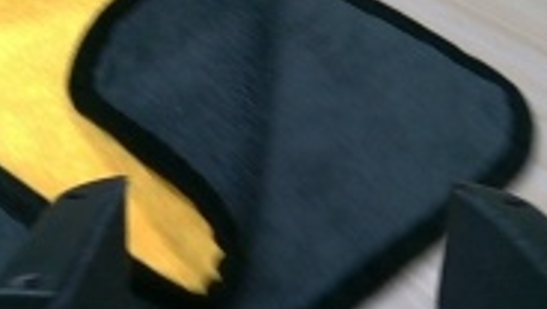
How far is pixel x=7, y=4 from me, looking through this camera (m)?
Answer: Estimated at 0.254 m.
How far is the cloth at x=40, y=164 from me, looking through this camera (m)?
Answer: Estimated at 0.208 m.
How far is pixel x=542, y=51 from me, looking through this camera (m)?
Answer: Estimated at 0.253 m.
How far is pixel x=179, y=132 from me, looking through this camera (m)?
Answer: Estimated at 0.215 m.
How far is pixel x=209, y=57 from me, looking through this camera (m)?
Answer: Estimated at 0.233 m.
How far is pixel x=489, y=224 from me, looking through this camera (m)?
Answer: Estimated at 0.091 m.
